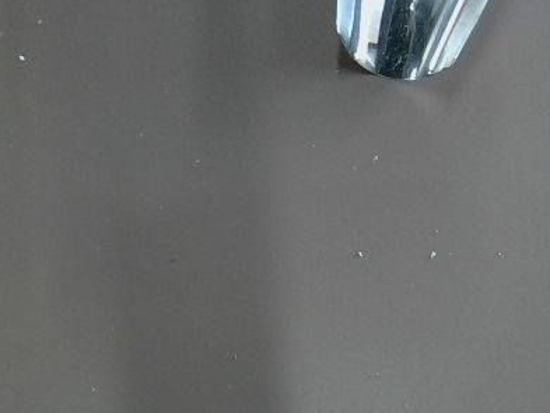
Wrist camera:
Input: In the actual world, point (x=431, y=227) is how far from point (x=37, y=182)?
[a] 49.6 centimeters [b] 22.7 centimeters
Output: [b] 22.7 centimeters
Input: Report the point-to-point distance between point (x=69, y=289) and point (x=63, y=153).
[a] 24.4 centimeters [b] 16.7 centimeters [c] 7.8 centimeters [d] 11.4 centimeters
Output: [c] 7.8 centimeters
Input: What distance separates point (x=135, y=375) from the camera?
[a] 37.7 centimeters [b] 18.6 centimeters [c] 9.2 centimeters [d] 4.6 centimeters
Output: [a] 37.7 centimeters
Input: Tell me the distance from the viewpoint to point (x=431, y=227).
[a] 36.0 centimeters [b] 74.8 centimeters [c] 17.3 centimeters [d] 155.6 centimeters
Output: [a] 36.0 centimeters
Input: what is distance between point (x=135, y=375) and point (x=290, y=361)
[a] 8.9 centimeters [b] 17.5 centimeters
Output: [a] 8.9 centimeters
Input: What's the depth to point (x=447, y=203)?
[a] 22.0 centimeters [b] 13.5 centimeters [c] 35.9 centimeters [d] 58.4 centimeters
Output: [c] 35.9 centimeters
